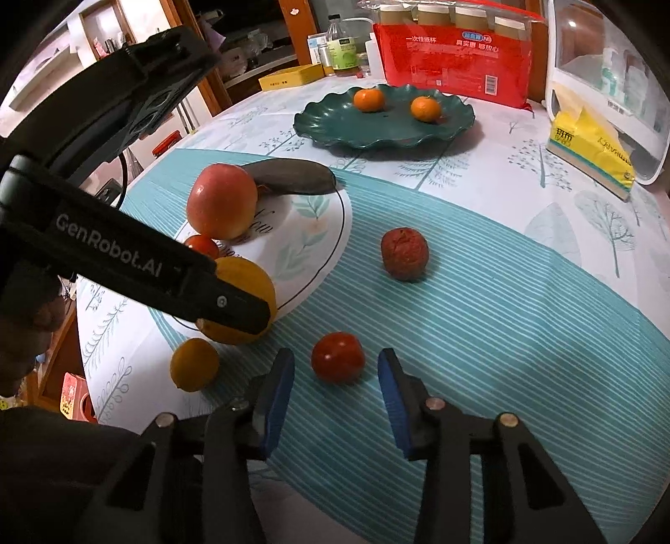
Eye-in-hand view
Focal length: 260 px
**depth from camera for the surface at [460, 339]
[millimetres] A rough figure will do.**
135

**From the camera, how far is the surface at [263, 398], in millimetres? A rough figure will do.**
79

**How far is it from the surface at [167, 447] over to the surface at [460, 339], in millimetres? A rough figure will do.**
149

**In terms of distance to the camera, which is greater: the surface at [258, 88] or the surface at [167, 447]?**
surface at [258, 88]

